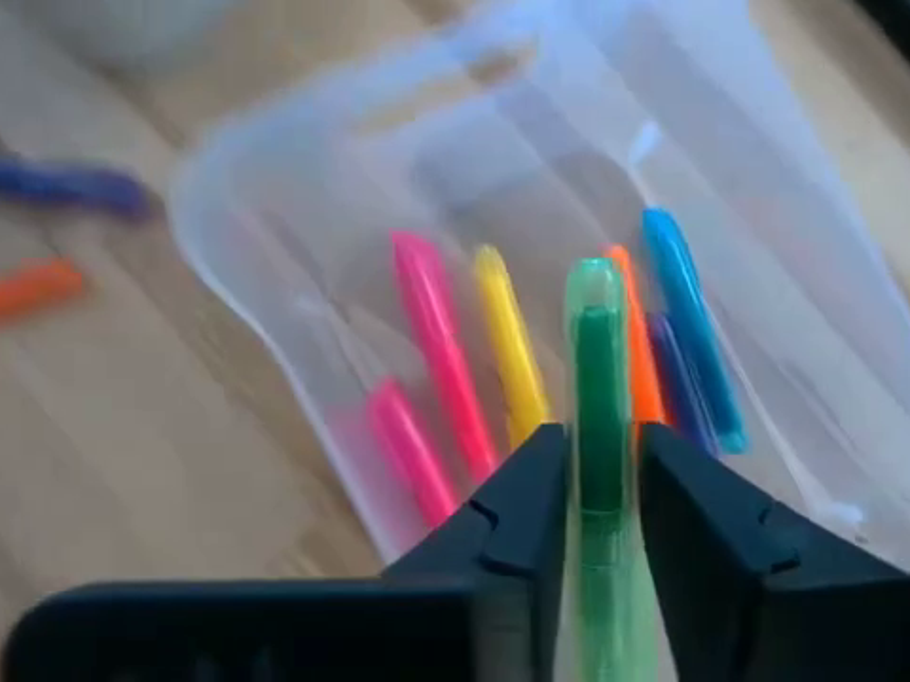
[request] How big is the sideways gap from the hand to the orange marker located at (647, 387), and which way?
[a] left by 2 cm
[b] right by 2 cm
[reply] b
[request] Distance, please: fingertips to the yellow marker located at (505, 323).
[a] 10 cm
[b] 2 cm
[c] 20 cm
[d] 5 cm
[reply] a
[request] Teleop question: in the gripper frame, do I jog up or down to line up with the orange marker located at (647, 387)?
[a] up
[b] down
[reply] b
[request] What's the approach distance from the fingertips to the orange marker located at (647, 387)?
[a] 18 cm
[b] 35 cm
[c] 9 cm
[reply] c
